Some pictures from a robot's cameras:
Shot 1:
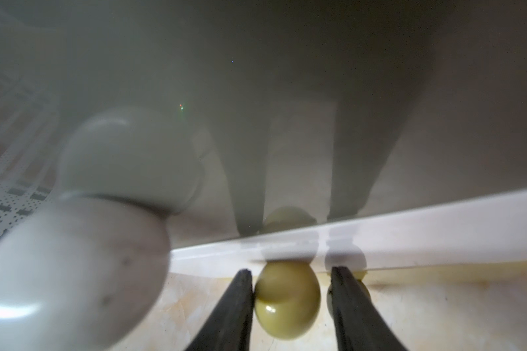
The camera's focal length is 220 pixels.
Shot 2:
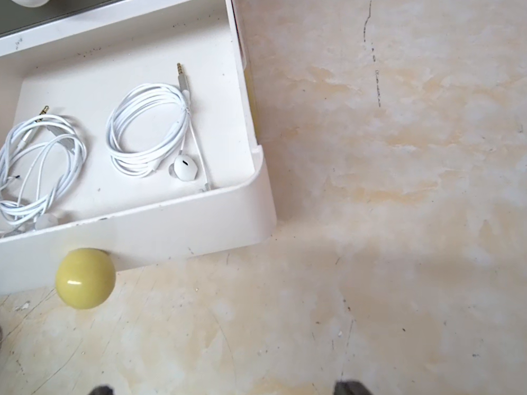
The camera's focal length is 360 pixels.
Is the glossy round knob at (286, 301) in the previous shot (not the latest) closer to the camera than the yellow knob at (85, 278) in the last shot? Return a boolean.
true
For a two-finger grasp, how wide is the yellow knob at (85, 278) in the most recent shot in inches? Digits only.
1.1
